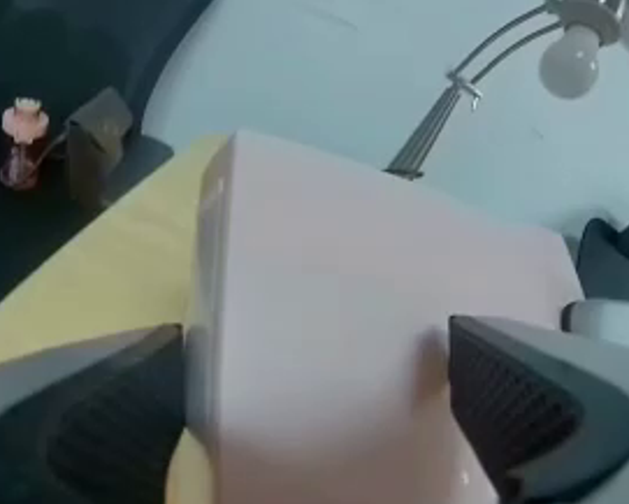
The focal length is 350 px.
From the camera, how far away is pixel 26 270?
492 mm

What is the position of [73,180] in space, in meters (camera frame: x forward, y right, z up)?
(0.587, -0.465, 0.117)

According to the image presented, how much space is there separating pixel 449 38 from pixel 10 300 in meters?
0.878

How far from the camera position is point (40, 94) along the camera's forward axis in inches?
22.46

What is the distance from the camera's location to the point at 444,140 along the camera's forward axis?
32.61 inches

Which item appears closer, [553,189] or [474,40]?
[474,40]

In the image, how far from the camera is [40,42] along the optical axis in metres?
0.526

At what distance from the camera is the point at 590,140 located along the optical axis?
2.635ft

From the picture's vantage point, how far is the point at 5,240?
1.625ft

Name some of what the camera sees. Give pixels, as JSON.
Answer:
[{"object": "box", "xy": [323, 337]}]

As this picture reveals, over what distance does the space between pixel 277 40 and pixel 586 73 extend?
2.223 feet

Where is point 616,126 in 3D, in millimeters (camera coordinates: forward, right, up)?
(773, 864, 303)

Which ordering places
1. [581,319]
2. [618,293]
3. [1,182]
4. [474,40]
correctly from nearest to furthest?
[581,319] < [1,182] < [474,40] < [618,293]

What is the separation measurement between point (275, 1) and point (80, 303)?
73.8 cm

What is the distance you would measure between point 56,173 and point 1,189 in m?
0.125

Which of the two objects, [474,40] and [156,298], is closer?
[156,298]

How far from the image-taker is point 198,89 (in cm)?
77.5

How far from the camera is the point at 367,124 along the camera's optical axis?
812 mm
